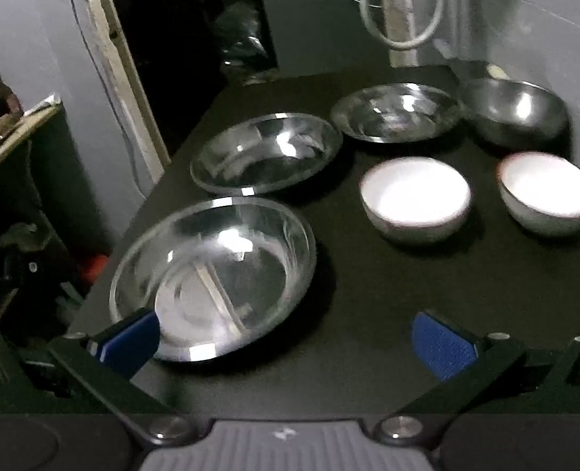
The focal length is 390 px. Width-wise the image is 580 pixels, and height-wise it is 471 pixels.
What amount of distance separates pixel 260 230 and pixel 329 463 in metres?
0.28

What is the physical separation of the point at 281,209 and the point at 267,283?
0.06 m

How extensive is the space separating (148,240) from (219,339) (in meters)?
0.12

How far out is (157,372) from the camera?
249mm

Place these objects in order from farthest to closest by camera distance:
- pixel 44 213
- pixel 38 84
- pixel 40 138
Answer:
1. pixel 44 213
2. pixel 40 138
3. pixel 38 84

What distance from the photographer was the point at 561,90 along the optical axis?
1.063 ft

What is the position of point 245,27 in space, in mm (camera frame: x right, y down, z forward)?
(-209, -964, 1648)

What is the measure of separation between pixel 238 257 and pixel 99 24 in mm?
851

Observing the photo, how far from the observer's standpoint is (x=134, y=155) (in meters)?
1.05

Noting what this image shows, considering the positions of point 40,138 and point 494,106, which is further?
point 40,138

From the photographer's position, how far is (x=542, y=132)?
1.001 feet

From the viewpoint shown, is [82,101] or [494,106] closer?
[494,106]

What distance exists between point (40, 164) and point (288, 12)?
0.93m

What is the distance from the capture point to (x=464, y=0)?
586 millimetres

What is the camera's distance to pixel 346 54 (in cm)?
113.9

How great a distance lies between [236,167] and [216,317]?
0.710ft

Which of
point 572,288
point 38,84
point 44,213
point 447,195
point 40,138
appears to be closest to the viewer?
point 572,288

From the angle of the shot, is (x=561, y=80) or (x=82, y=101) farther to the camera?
(x=82, y=101)

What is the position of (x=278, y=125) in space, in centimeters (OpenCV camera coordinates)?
(-1.4, -13.0, 45.6)

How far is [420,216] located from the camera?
0.31 meters

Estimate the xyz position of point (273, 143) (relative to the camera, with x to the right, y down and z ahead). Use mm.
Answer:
(-19, -107, 452)

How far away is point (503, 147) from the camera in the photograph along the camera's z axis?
346 mm

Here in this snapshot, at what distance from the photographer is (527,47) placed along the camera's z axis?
0.38 meters
